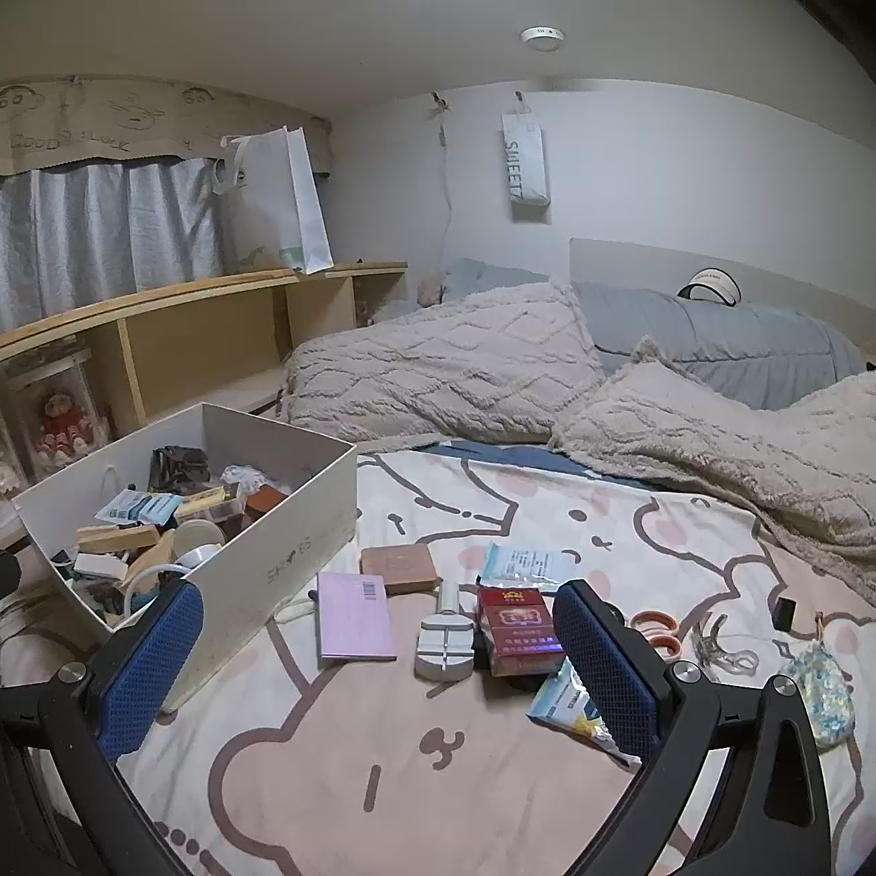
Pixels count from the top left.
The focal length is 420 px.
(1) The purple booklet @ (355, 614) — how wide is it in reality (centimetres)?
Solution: 7 centimetres or so.
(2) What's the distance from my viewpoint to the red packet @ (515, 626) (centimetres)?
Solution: 29 centimetres or so.
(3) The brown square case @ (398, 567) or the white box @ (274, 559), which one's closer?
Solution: The white box, by the look of it.
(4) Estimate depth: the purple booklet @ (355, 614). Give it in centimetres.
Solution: Depth: 35 centimetres.
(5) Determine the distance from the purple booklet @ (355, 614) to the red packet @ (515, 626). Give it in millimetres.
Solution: About 141 millimetres, straight-line.
